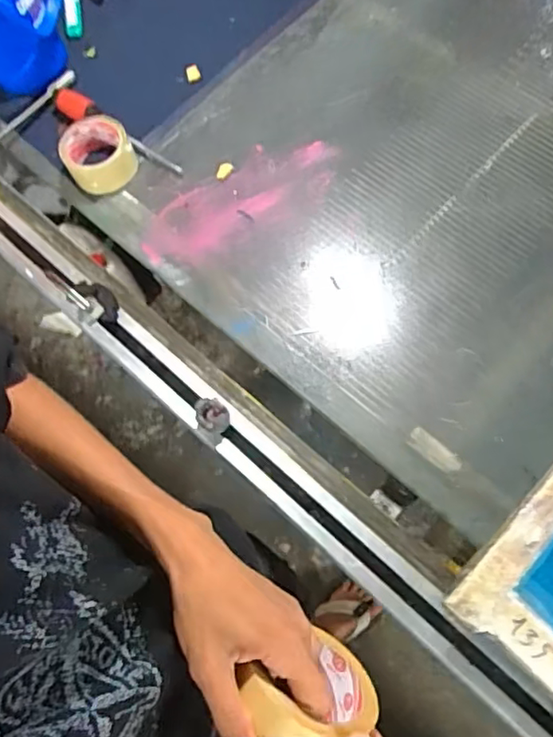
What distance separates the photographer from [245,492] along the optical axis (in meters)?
1.510

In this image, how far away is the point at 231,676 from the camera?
1.234ft

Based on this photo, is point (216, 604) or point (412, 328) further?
point (412, 328)

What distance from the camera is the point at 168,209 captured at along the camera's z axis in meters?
0.865

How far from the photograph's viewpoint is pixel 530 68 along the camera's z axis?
0.883 metres

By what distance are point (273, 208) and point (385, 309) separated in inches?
8.47

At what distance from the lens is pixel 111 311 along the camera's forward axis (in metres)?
0.775

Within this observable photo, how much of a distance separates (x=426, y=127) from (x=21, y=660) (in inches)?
31.80

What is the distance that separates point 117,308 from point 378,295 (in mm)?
331

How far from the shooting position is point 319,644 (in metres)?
0.434

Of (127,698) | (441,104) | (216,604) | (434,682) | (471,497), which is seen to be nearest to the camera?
(127,698)

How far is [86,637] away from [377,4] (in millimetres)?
969

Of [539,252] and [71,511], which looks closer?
[71,511]

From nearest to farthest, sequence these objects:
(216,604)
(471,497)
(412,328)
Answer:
(216,604) → (471,497) → (412,328)

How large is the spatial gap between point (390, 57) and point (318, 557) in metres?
1.039

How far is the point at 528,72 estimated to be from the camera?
0.881m

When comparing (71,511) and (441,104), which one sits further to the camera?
(441,104)

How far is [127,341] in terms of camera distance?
785 mm

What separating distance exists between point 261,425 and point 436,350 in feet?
0.762

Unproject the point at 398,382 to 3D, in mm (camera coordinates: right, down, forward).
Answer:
(150, 19, 733)

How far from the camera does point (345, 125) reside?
873 mm

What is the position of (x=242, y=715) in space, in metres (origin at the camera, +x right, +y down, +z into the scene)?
(-0.020, 0.215, 0.367)

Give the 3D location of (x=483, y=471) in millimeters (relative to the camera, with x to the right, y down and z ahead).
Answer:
(239, 119, 678)
